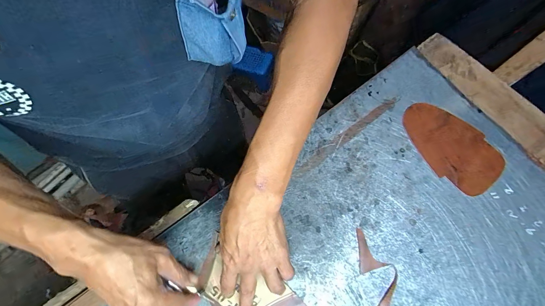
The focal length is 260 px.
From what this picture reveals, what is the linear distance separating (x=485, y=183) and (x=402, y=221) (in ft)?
0.484

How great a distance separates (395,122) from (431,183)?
111 mm

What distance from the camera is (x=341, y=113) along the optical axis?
435 mm

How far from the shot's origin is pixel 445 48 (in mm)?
477

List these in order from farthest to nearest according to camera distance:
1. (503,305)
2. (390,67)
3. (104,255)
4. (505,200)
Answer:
1. (390,67)
2. (505,200)
3. (503,305)
4. (104,255)

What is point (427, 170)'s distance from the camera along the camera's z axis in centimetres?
40.1

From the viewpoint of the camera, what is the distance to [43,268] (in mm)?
1260

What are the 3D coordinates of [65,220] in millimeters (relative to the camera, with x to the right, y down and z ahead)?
(-204, 66, 252)

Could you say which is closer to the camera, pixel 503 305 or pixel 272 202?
pixel 272 202

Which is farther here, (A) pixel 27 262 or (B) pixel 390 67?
(A) pixel 27 262

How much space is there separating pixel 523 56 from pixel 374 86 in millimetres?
229

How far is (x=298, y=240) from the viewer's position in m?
0.371

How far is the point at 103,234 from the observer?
0.262 m

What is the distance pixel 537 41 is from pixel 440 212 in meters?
0.300

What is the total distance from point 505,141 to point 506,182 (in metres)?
0.066

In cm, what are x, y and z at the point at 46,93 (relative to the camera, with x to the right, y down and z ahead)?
(-18.1, -4.7, 20.5)

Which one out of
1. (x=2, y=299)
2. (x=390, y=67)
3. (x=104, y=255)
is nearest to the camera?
(x=104, y=255)

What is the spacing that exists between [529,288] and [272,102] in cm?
42.8

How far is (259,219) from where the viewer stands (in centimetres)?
27.1

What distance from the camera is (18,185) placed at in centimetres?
26.0

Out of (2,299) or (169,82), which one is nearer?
(169,82)

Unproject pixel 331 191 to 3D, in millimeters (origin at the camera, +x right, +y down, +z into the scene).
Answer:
(90, 60, 393)

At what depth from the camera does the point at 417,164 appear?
1.331 feet
